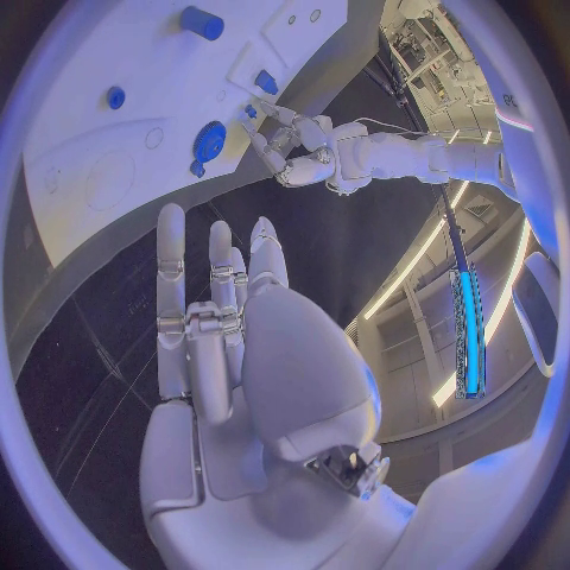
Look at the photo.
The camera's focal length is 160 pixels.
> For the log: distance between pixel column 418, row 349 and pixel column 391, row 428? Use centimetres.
106.9 cm
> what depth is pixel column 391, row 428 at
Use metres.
1.487 m
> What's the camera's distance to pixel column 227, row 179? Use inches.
15.0 in
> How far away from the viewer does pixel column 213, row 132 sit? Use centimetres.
18.7 cm
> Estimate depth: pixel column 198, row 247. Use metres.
0.806 m
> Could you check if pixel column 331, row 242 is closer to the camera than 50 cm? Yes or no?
no
